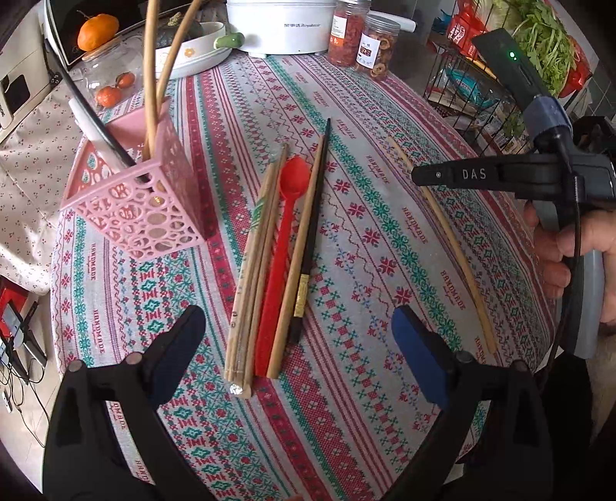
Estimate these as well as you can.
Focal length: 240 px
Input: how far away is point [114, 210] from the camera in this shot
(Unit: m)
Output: 0.114m
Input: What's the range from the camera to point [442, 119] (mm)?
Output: 292mm
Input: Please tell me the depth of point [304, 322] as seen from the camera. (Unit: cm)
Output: 16.5cm
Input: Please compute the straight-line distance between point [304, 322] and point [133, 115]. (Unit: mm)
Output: 198mm
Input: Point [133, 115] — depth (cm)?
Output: 12.1cm
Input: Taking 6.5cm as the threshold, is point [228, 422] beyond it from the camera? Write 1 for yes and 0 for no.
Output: 1
